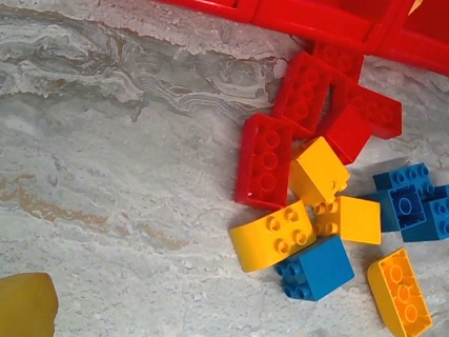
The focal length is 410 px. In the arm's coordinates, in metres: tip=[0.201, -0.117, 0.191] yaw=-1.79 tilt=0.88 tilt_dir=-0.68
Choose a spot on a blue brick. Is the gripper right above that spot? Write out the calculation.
Blue brick: pixel (320, 268)
Going straight down, the gripper lands at: (118, 281)
Gap right in the image ≈ 0.126 m
Gap up in the image ≈ 0.008 m
Image right, in the arm's axes = (cos(yaw), sin(yaw)) = (cos(-1.79), sin(-1.79)) = (-0.217, -0.976)
Image up, in the arm's axes = (-sin(yaw), cos(yaw)) = (0.976, -0.217)
Move = gap right × image right + gap up × image up = 0.126 × (-0.217, -0.976) + 0.008 × (0.976, -0.217) = (-0.020, -0.125) m
New position = tip + move = (0.201, -0.117) + (-0.020, -0.125) = (0.181, -0.242) m
Distance to move = √((-0.020)² + (-0.125)²) = 0.127 m
Lined up (within 0.02 m)? 0.127 ≥ 0.02, so no
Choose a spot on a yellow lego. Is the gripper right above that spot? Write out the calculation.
Yellow lego: pixel (402, 306)
Going straight down, the gripper lands at: (118, 281)
Gap right in the image ≈ 0.212 m
Gap up in the image ≈ -0.020 m
Image right, in the arm's axes = (cos(yaw), sin(yaw)) = (cos(-1.79), sin(-1.79)) = (-0.217, -0.976)
Image up, in the arm's axes = (-sin(yaw), cos(yaw)) = (0.976, -0.217)
Move = gap right × image right + gap up × image up = 0.212 × (-0.217, -0.976) + (-0.020) × (0.976, -0.217) = (-0.066, -0.203) m
New position = tip + move = (0.201, -0.117) + (-0.066, -0.203) = (0.135, -0.320) m
Distance to move = √((-0.066)² + (-0.203)²) = 0.213 m
Lined up (within 0.02 m)? 0.213 ≥ 0.02, so no
